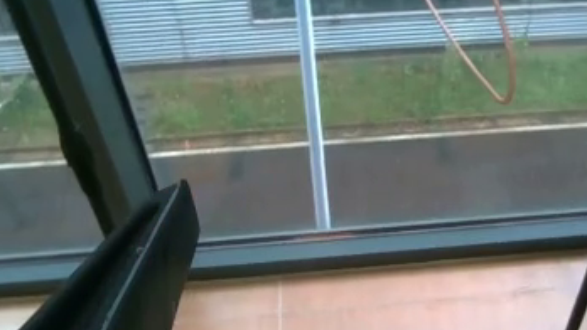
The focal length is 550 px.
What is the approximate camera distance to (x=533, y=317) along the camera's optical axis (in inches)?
49.72

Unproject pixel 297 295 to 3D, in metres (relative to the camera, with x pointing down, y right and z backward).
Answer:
(0.327, 0.014, -1.378)

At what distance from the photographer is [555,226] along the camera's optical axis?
1.381 metres

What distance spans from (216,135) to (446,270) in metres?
0.662

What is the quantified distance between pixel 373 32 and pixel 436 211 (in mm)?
529

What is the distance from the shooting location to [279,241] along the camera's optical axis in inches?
56.87

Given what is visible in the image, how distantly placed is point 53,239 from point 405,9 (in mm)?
1058

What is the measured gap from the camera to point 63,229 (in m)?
1.492

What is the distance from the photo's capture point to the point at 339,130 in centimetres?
127.8

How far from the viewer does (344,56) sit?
1.167 m

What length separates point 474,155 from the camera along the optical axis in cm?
131.9

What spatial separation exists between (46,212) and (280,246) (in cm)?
58.4

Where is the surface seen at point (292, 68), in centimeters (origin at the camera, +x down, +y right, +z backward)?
(-20.0, 0.4, -118.6)

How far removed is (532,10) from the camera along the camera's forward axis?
110.4 centimetres

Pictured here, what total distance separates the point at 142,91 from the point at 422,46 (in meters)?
0.588

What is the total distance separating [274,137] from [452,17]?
1.529 feet

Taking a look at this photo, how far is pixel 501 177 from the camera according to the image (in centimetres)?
136.1

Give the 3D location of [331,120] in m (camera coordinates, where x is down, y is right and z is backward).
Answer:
(-0.100, 0.090, -1.263)
